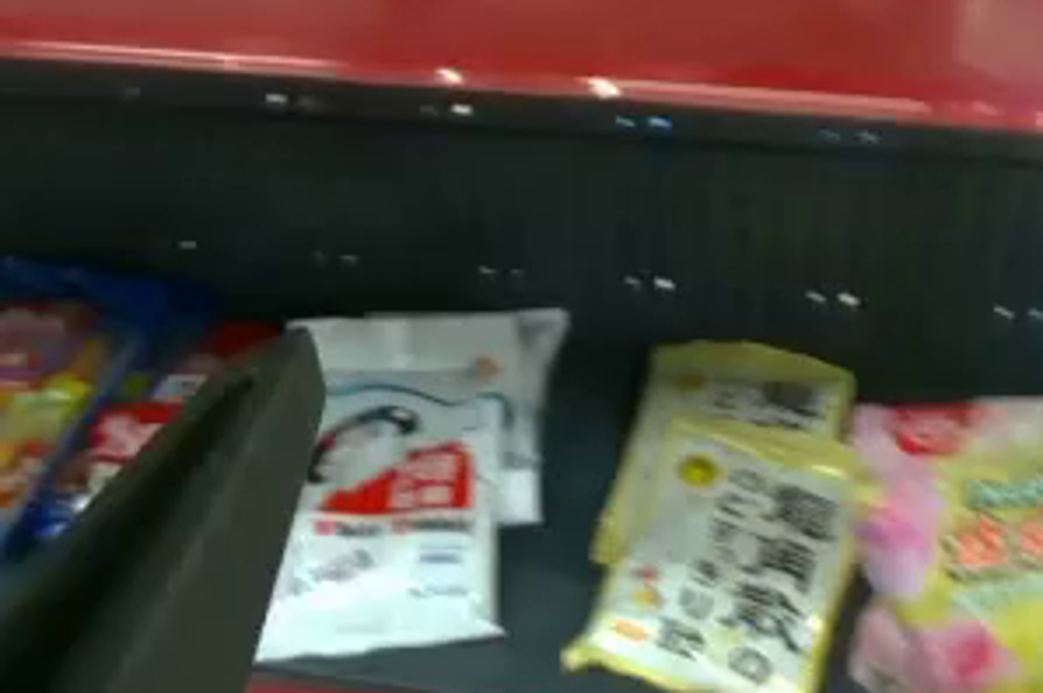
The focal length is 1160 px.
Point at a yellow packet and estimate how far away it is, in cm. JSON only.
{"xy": [729, 579], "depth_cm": 63.9}
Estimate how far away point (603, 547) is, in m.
0.672
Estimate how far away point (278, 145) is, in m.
0.740
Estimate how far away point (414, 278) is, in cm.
80.3
